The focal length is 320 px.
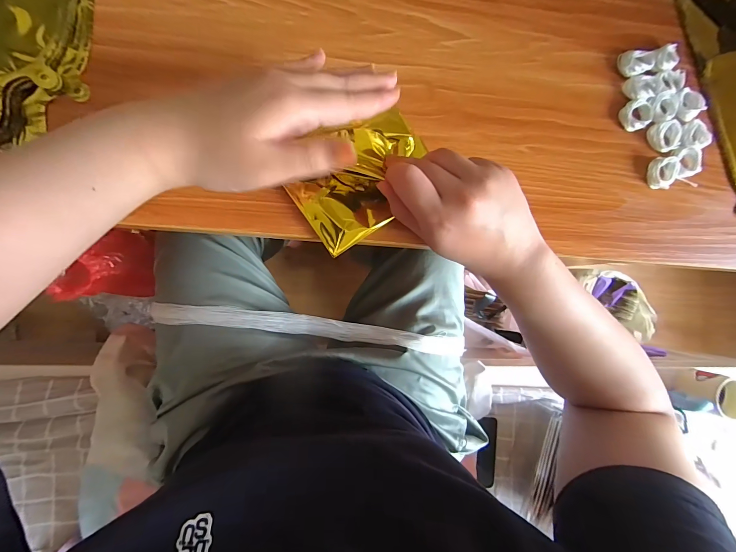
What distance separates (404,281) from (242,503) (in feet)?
1.17

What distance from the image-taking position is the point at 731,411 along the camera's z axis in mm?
684

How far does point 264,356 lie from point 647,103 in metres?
0.54

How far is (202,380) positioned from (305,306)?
54.8 cm

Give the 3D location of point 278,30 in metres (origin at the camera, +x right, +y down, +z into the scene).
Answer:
(-0.076, -0.207, 0.269)

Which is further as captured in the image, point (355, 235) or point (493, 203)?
point (355, 235)

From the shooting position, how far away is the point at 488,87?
0.30 m

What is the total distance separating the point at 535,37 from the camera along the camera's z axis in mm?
303

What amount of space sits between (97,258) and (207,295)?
16.2 centimetres

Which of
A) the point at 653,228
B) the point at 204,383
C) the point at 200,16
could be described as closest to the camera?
the point at 200,16

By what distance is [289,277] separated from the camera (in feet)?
3.16

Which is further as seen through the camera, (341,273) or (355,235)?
(341,273)

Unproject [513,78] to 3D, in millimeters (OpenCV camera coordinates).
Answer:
(138, -188, 304)

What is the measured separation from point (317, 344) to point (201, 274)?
0.703 feet

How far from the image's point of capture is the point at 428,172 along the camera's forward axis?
0.23 meters

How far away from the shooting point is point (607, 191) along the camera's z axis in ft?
1.03

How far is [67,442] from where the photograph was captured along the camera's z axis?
21.02 inches

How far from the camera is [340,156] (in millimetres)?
189

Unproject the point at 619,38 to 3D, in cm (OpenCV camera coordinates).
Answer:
(25.4, -24.0, 32.2)

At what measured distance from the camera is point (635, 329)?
986 mm

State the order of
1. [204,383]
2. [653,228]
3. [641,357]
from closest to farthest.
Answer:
[641,357] → [653,228] → [204,383]

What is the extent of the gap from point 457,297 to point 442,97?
319 mm

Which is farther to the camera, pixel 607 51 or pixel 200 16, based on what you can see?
pixel 607 51
